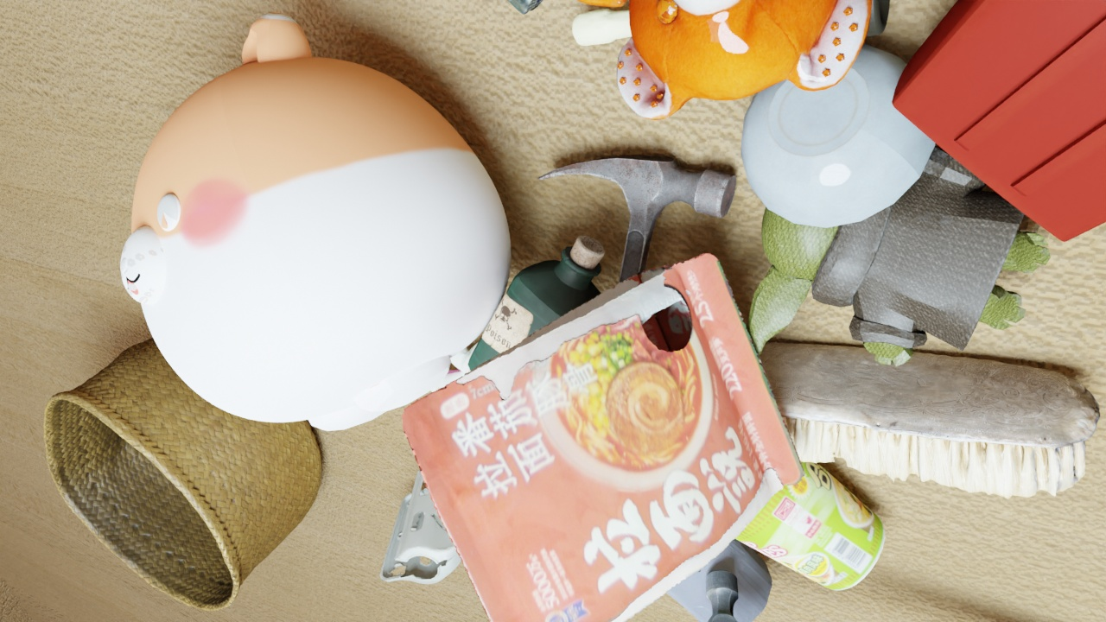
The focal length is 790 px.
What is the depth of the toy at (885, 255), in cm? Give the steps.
Endpoints: (753, 341), (1043, 238)
Actual size: about 18.2 cm
Apparent size = sqrt((1043 - 753)^2 + (341 - 238)^2) = 308 px
Distance = focal length * actual size / apparent size = 790 * 18.2 / 308 = 46.7 cm
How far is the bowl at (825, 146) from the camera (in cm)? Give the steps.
Endpoints: (752, 190), (911, 122)
Actual size: about 9.5 cm
Apparent size = sqrt((911 - 752)^2 + (190 - 122)^2) = 173 px
Distance = focal length * actual size / apparent size = 790 * 9.5 / 173 = 43.4 cm
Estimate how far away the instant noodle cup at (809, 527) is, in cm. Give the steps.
Endpoints: (773, 495), (866, 576)
Actual size: about 9.6 cm
Apparent size = sqrt((866 - 773)^2 + (576 - 495)^2) = 123 px
Distance = focal length * actual size / apparent size = 790 * 9.6 / 123 = 61.7 cm
